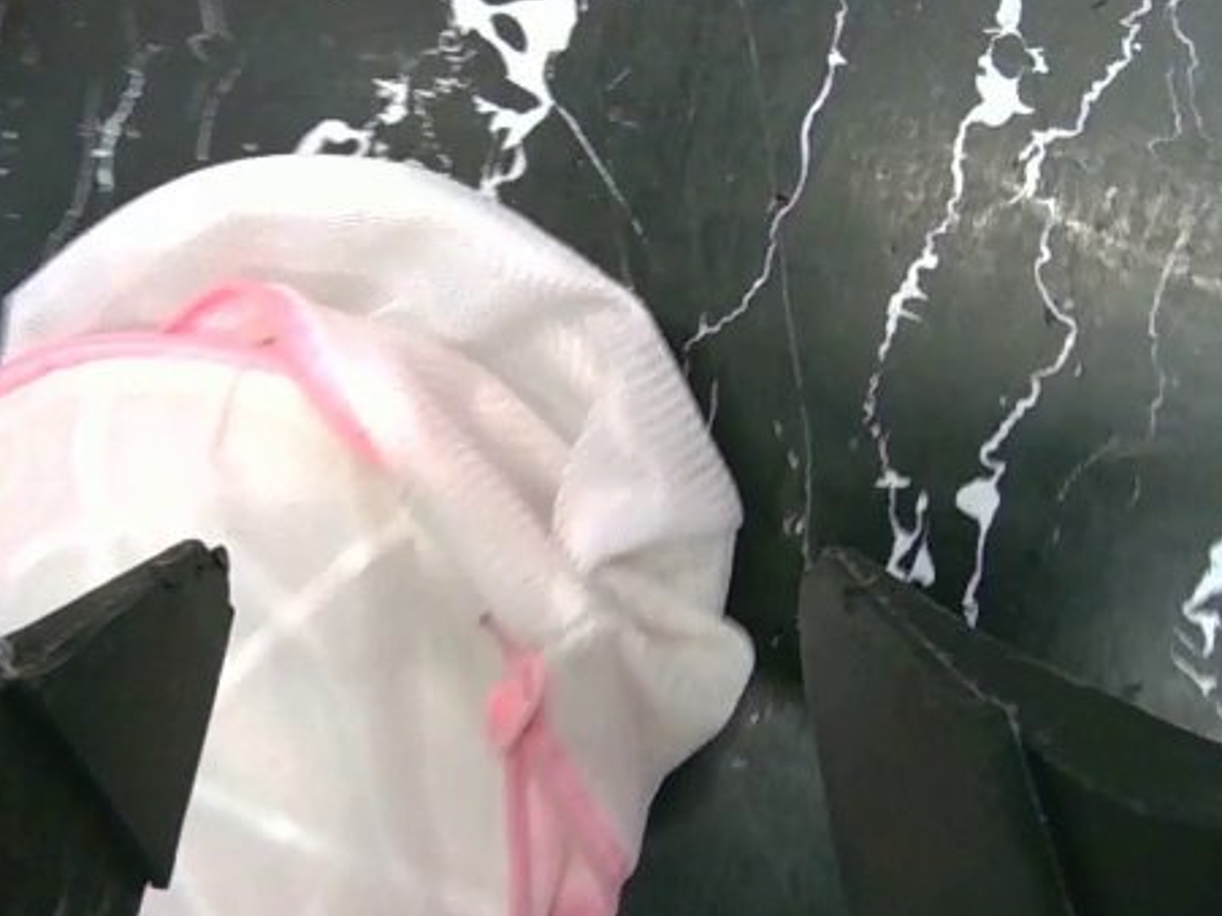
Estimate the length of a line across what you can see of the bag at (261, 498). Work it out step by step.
Real size ≈ 15.7 cm
Opposite edges: (37, 274), (629, 867)
Apparent size = sqrt((629 - 37)^2 + (867 - 274)^2) = 838 px
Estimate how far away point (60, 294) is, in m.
0.228
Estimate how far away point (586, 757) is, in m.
0.185
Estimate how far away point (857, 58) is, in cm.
20.9
